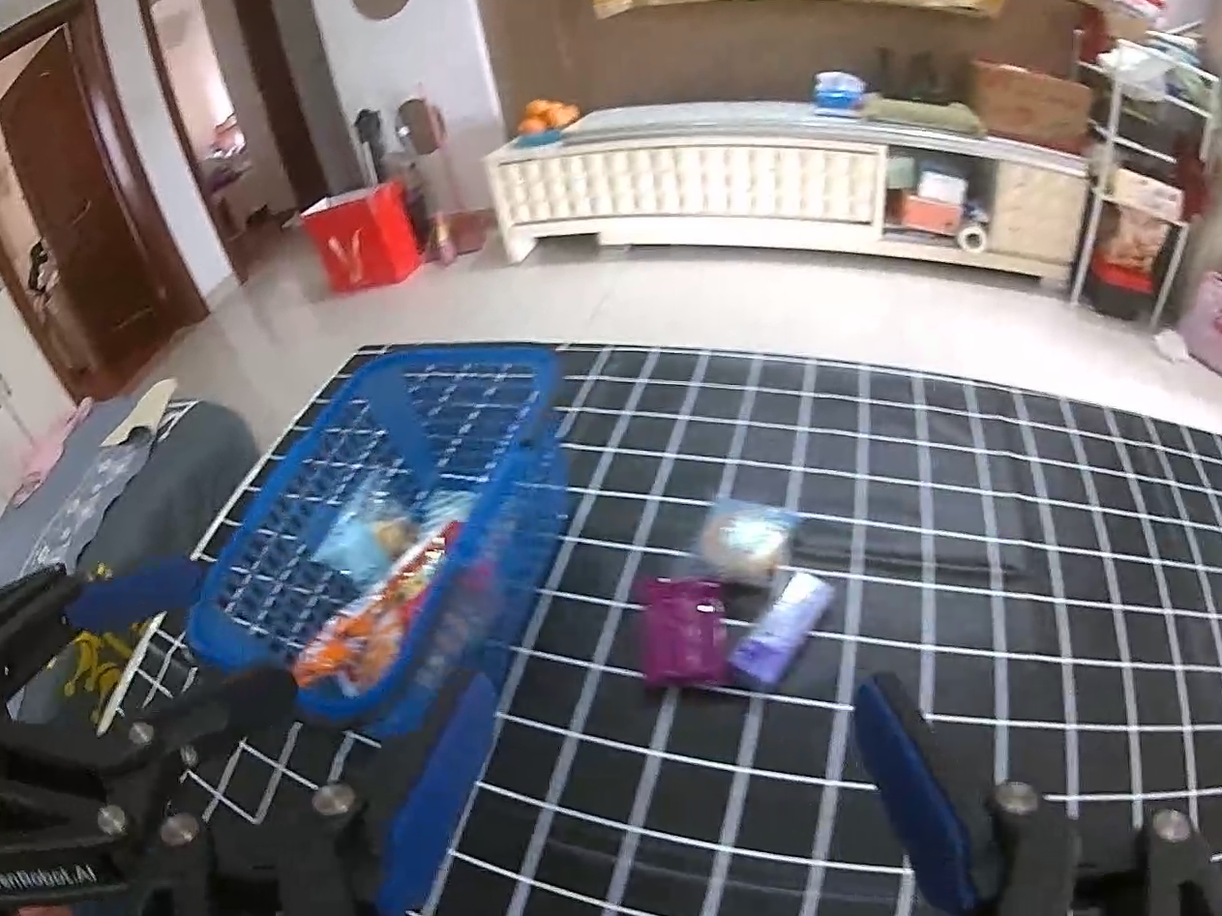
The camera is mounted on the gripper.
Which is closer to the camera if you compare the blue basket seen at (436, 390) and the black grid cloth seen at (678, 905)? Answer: The black grid cloth
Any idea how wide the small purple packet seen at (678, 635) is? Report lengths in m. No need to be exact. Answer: 0.05 m
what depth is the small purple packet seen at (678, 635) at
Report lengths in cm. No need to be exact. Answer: 36 cm
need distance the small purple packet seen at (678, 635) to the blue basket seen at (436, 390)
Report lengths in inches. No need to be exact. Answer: 10 in
